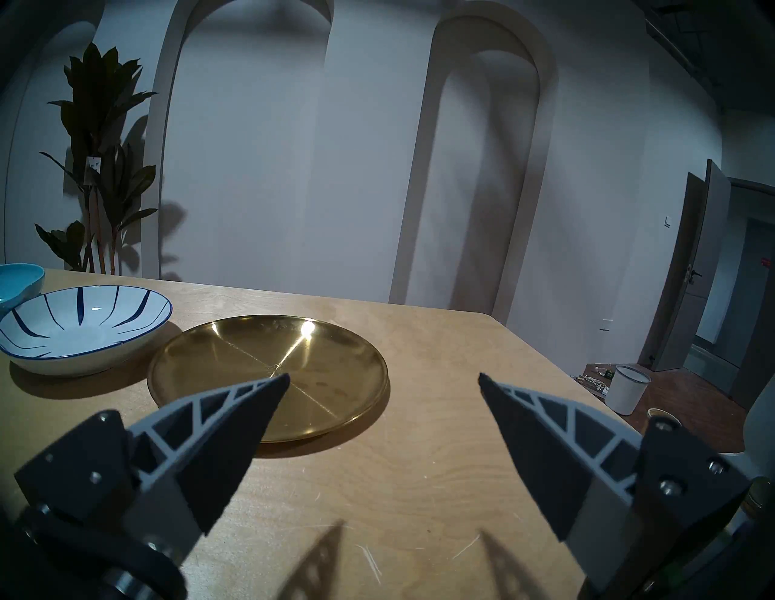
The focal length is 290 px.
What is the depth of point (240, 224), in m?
1.56
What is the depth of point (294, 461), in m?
0.20
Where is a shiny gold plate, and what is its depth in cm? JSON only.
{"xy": [268, 360], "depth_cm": 31.0}
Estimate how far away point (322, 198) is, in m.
1.42
